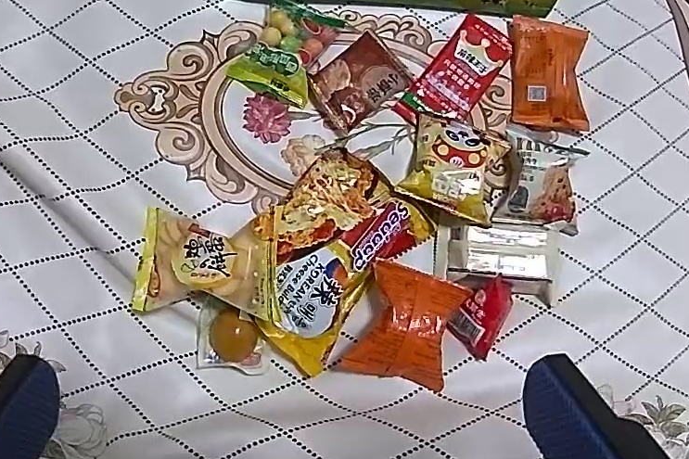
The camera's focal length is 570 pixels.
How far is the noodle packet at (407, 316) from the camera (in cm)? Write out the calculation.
Actual span: about 6.9 cm
Endpoints: (390, 376), (420, 273)
Apparent span = sqrt((420 - 390)^2 + (376 - 273)^2) = 107 px
Distance from the camera = focal length * actual span / apparent span = 570 * 6.9 / 107 = 36.8 cm
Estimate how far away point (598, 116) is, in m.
0.405
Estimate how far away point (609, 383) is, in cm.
34.5
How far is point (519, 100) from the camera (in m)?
0.401
